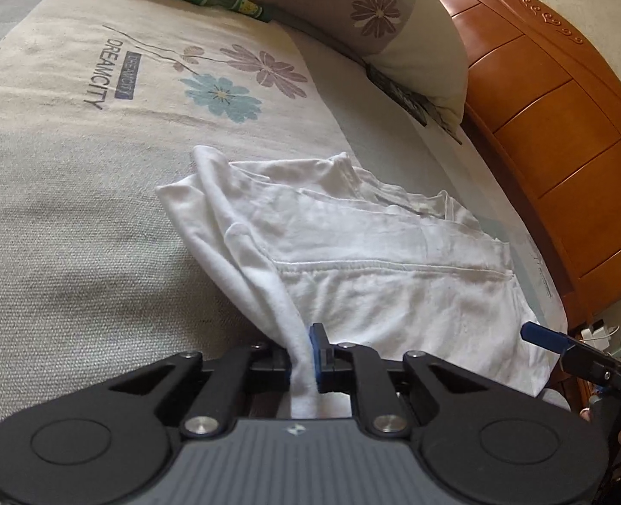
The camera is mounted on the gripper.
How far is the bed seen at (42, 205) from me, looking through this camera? roughly 10.6 centimetres
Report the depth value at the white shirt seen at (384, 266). roughly 21.2 centimetres
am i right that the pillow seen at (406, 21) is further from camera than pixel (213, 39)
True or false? true
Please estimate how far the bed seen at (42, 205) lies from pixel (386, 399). roughly 15.6 centimetres
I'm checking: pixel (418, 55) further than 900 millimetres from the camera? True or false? false
